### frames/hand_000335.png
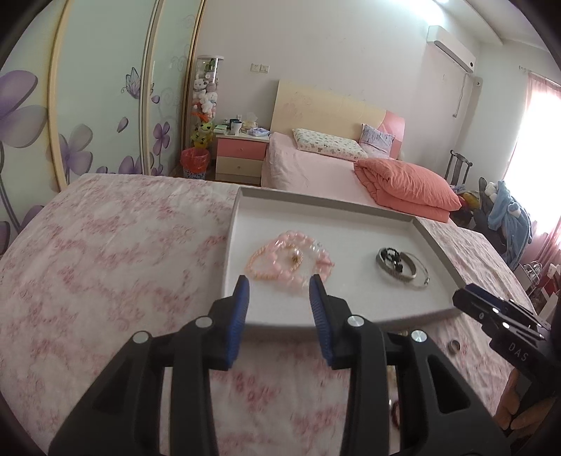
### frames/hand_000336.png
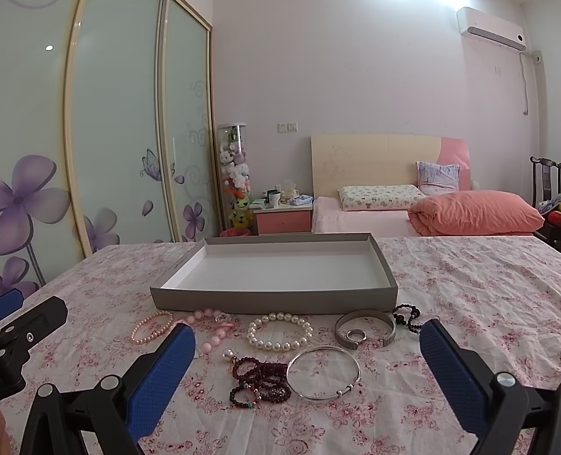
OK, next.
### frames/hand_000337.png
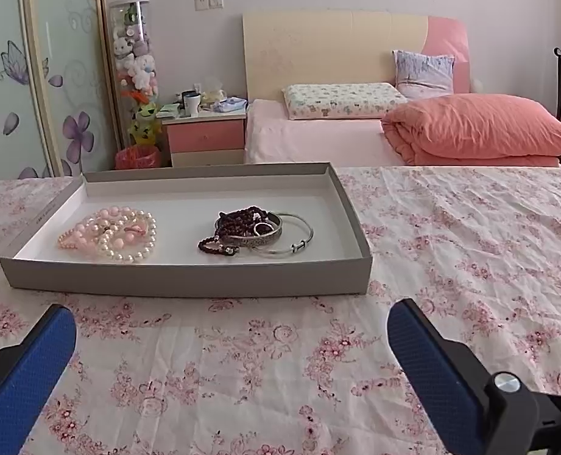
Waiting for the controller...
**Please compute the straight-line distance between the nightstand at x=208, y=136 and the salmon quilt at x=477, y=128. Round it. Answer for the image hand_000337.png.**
Around 139 centimetres

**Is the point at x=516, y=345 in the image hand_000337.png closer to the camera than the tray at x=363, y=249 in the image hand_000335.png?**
Yep

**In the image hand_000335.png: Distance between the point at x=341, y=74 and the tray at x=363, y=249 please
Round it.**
Around 215 centimetres

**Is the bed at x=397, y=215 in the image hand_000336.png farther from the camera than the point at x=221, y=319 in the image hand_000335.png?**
Yep

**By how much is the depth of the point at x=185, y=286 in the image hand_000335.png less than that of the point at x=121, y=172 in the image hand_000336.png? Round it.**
102 centimetres

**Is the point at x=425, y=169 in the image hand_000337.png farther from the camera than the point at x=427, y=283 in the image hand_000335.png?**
Yep

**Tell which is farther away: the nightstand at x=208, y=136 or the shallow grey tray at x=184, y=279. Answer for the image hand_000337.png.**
The nightstand

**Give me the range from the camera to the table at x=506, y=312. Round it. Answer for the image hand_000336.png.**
Around 24 centimetres

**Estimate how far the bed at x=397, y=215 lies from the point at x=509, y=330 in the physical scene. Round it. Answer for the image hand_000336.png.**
Around 159 centimetres

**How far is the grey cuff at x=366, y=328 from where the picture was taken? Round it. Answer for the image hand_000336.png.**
Around 27 centimetres

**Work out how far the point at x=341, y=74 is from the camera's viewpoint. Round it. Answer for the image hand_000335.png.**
Around 168 centimetres

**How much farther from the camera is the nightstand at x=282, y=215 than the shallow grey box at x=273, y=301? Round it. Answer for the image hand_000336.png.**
Around 181 centimetres

